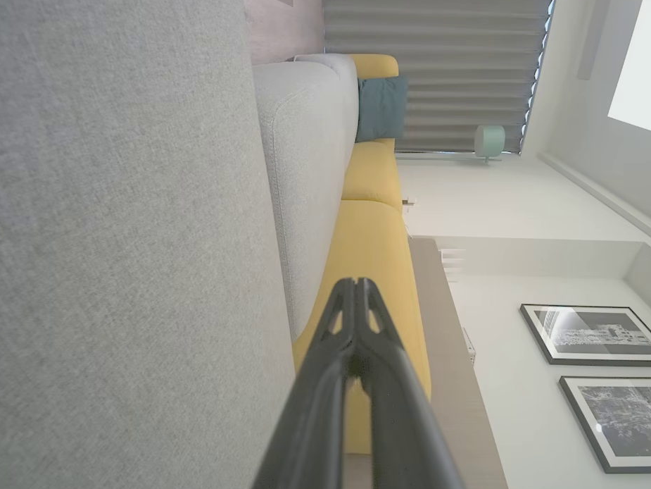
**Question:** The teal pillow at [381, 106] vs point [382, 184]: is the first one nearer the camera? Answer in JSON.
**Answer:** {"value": false}

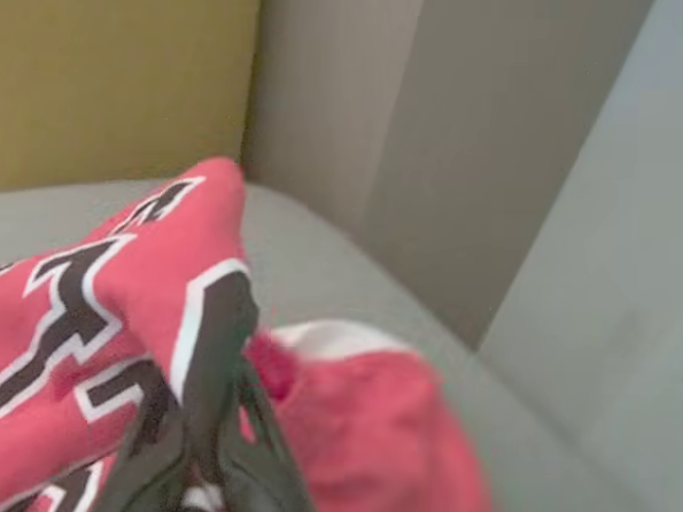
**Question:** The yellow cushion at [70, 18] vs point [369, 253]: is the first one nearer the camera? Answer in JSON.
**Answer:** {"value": true}

